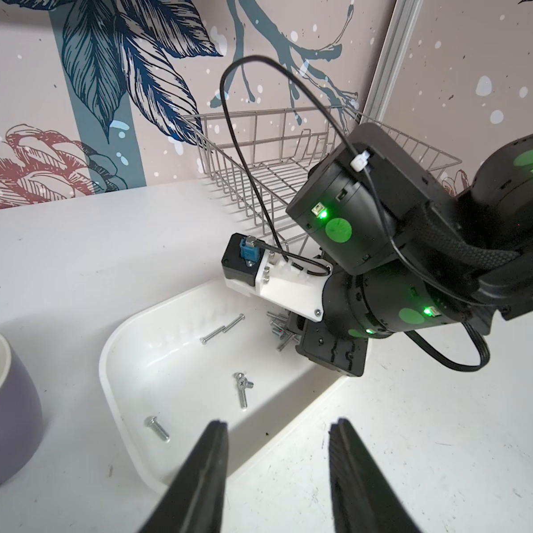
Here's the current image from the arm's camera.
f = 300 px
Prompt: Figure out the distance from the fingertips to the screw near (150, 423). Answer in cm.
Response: roughly 23.8 cm

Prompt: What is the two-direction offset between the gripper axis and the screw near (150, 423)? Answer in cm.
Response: 12.1 cm to the left, then 16.5 cm down

